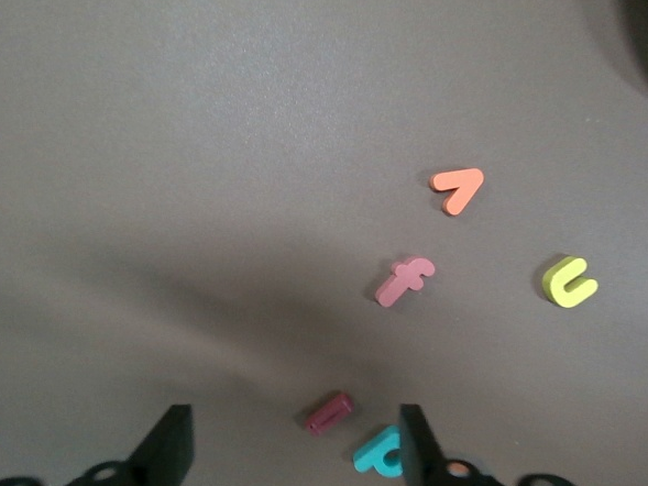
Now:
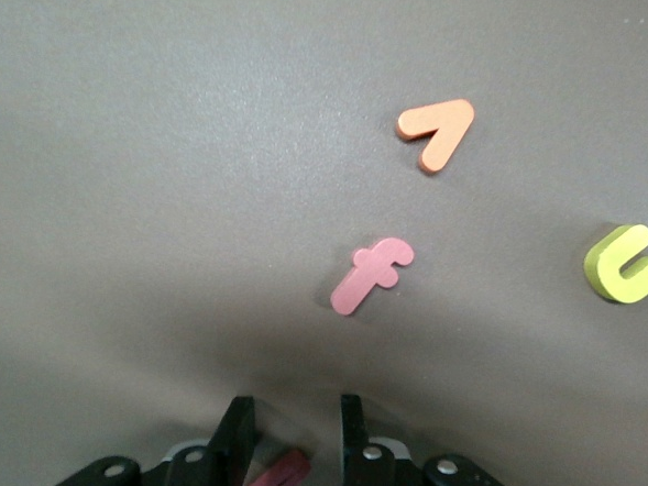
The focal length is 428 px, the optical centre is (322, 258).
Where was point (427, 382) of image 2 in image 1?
[433, 352]
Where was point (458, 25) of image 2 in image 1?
[477, 113]
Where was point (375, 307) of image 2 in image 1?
[405, 302]
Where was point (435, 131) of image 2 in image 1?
[457, 188]
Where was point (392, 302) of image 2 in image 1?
[416, 299]
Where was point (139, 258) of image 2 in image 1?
[244, 261]
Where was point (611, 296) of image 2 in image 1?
[556, 302]
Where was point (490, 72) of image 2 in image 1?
[495, 147]
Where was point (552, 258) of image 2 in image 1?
[522, 275]
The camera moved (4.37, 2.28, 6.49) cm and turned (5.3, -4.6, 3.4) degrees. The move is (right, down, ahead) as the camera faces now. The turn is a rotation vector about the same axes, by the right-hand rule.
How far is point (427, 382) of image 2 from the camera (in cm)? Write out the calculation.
In image 1: (433, 352)
Lens distortion: small
Corrected for the turn = (433, 352) rotated by (-5.3, 4.6, -3.4) degrees = (481, 389)
Shift in x = 481 - 427 = 54 px
Pixels from centre = 481 - 322 = 159 px
Depth = (focal length * move right - pixels from centre * move ahead) / shift = (428 * 4.37 - 159 * 6.49) / 54 = (1870.36 - 1031.91) / 54 = 838.45 / 54 = 15.5 cm
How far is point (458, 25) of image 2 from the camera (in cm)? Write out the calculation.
In image 1: (477, 113)
Lens distortion: small
Corrected for the turn = (477, 113) rotated by (-5.3, 4.6, -3.4) degrees = (504, 142)
Shift in y = 142 - 25 = 117 px
Pixels from centre = 142 - 258 = -116 px
Depth = (focal length * move down - pixels from centre * move ahead) / shift = (428 * 2.28 - (-116) * 6.49) / 117 = (975.84 - (-752.84)) / 117 = 1728.68 / 117 = 14.8 cm
